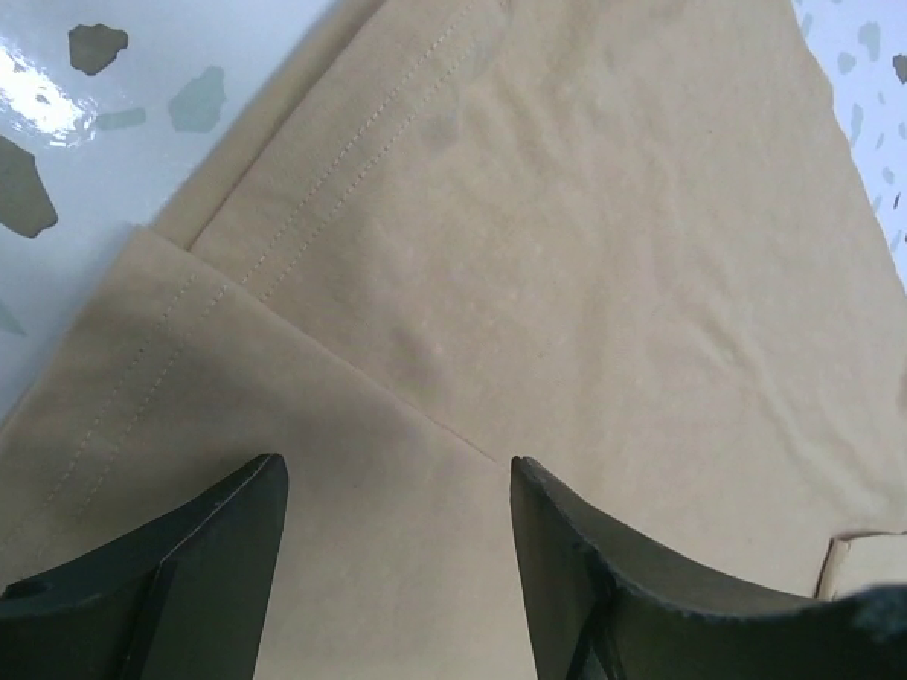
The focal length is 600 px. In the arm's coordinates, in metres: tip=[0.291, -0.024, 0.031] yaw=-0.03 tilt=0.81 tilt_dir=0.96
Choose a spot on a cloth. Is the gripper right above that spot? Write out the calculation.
Cloth: at (566, 232)
Spot straight below the gripper: (355, 441)
Offset right in the image ≈ 0.076 m
Offset up in the image ≈ 0.060 m
Image right, in the arm's axes = (cos(yaw), sin(yaw)) = (cos(-0.03), sin(-0.03)) = (1.000, -0.030)
Image up, in the arm's axes = (-sin(yaw), cos(yaw)) = (0.030, 1.000)
Move = offset right × image right + offset up × image up = 0.076 × (1.000, -0.030) + 0.060 × (0.030, 1.000) = (0.078, 0.058) m
Target = tip + move = (0.291, -0.024) + (0.078, 0.058) = (0.369, 0.034) m
Distance to move = √(0.078² + 0.058²) = 0.097 m
Lined up (within 0.02 m)? 0.097 ≥ 0.02, so no
